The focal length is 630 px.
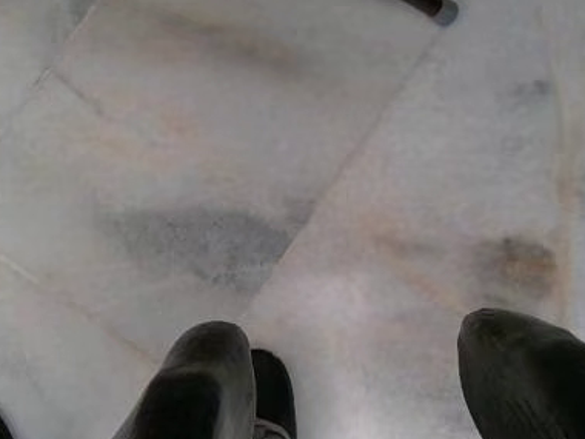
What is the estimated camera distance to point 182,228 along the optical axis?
64.7 cm

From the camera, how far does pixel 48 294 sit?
636mm

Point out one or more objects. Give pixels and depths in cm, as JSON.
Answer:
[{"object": "grey tiled floor", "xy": [267, 201], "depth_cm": 65.2}]

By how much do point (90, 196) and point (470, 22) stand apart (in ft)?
1.460

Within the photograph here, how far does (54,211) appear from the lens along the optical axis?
0.652m

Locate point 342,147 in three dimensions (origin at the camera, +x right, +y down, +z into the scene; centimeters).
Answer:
(5.3, -7.5, 66.1)

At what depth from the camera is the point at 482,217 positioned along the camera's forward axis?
64.6cm

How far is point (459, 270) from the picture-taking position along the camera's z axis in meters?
0.637

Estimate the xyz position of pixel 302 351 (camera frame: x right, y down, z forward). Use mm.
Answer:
(11, 135, 624)

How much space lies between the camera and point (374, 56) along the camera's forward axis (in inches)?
26.70

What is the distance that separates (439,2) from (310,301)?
0.339 metres

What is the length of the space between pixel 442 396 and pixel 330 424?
0.383 feet

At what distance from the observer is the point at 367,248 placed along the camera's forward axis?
2.105 feet

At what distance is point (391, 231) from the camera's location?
64.5cm

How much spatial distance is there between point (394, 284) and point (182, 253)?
22.1cm
